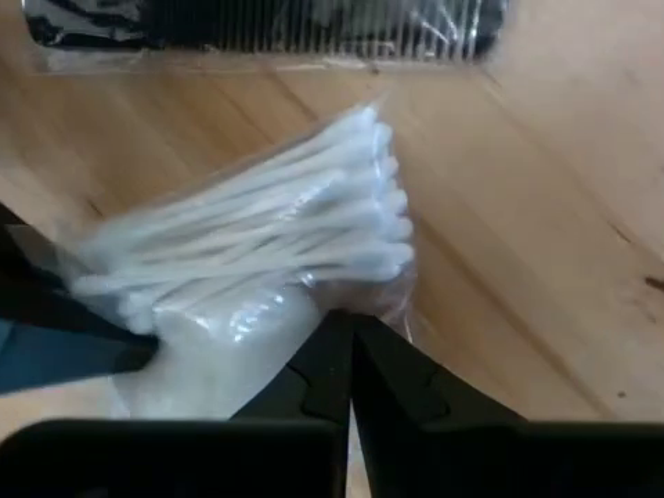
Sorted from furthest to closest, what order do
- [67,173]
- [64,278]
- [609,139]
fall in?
1. [67,173]
2. [64,278]
3. [609,139]

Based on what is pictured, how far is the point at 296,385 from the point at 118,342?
61 mm

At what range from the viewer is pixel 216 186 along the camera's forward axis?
0.11 m

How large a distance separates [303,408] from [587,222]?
63 millimetres

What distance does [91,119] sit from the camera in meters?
0.12

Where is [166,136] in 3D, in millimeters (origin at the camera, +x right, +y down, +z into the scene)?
(-43, -29, 115)

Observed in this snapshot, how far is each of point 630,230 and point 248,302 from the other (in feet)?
0.27

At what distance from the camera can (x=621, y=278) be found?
0.09 m

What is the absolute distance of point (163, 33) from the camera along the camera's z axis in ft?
0.36

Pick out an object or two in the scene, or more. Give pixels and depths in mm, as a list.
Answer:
- bagged black comb (267,29): 99 mm

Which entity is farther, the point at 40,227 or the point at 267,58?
the point at 40,227

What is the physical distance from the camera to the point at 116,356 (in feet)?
0.36

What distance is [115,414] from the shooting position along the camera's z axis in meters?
0.14

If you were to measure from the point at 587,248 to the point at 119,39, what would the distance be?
0.12 m

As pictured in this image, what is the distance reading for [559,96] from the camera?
0.273 ft

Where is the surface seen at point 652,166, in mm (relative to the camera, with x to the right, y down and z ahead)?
(56, -14, 81)

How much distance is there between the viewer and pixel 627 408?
0.298 feet

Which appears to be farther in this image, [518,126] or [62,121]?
[62,121]
